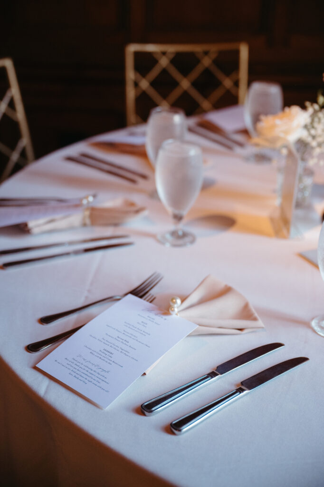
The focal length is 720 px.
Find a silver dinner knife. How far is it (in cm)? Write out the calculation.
Pixel: (205, 378)
Endpoints: (141, 411), (282, 344)
Apparent span = √((282 - 141)² + (411 - 344)²) = 156 px
True span ≈ 19.3 cm
Depth = focal length · true span / apparent span = 720 · 19.3 / 156 = 89.1 cm
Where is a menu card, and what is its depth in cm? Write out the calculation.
Pixel: (115, 349)
Endpoints: (57, 379), (176, 316)
Apparent span = √((176 - 57)² + (379 - 316)²) = 135 px
True span ≈ 17.6 cm
Depth = focal length · true span / apparent span = 720 · 17.6 / 135 = 93.9 cm
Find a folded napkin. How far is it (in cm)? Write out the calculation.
Pixel: (89, 217)
Endpoints: (22, 228), (145, 208)
Apparent span = √((145 - 22)² + (228 - 208)²) = 125 px
True span ≈ 22.6 cm
Depth = focal length · true span / apparent span = 720 · 22.6 / 125 = 130.2 cm
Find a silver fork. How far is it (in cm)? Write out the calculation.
Pixel: (65, 334)
Endpoints: (27, 350), (154, 296)
Apparent span = √((154 - 27)² + (350 - 296)²) = 138 px
True span ≈ 18.2 cm
Depth = focal length · true span / apparent span = 720 · 18.2 / 138 = 95.0 cm
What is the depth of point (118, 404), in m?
0.862
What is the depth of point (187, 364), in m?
0.932
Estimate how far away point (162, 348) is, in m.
0.939
